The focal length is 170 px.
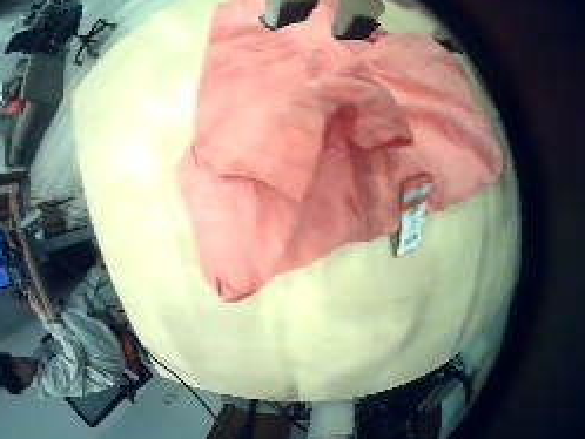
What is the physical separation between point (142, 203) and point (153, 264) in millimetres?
98

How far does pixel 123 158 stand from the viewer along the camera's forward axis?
16.9 cm

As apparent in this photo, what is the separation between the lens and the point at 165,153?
174mm

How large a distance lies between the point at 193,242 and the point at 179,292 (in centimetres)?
9.1

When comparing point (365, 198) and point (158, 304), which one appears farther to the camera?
point (158, 304)

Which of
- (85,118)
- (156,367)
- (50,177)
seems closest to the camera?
(85,118)

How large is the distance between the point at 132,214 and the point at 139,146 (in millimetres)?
106

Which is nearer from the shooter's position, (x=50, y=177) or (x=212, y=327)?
(x=212, y=327)

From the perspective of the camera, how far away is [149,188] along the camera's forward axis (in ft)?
0.591

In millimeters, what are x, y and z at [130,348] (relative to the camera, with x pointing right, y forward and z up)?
(-863, 564, -811)

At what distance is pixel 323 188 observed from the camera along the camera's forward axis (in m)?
0.151

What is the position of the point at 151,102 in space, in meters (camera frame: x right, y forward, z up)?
(-0.166, 0.159, 0.171)

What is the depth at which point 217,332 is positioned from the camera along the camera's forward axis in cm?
22.1

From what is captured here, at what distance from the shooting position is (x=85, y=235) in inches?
20.03

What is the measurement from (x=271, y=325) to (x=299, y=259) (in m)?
0.122

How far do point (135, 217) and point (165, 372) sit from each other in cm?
39.3

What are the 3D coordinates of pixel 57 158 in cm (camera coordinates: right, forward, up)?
(-260.8, 73.5, 90.3)

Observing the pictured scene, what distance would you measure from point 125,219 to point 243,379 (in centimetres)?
35.7

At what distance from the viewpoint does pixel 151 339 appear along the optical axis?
23.1cm

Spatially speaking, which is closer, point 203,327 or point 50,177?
point 203,327

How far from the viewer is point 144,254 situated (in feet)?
0.645

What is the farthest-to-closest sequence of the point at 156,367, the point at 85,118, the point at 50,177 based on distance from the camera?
the point at 50,177
the point at 156,367
the point at 85,118

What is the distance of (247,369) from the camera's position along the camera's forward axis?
0.237 metres
